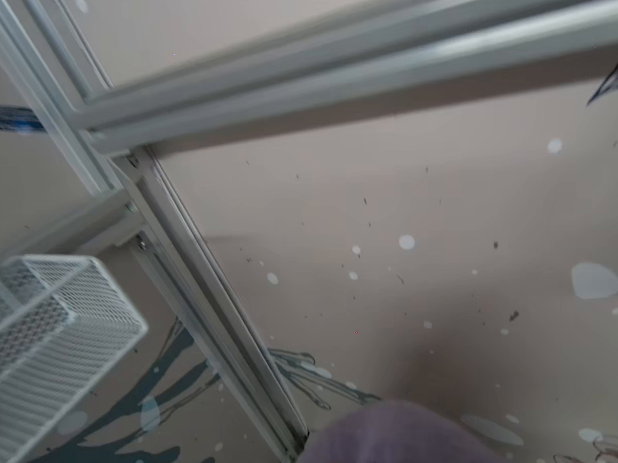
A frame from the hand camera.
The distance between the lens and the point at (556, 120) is 7 inches.
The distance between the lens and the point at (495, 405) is 12 inches.
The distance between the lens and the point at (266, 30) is 9 inches.
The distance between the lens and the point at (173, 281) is 14 inches.
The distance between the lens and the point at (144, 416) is 13 inches.
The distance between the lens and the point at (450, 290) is 11 inches.
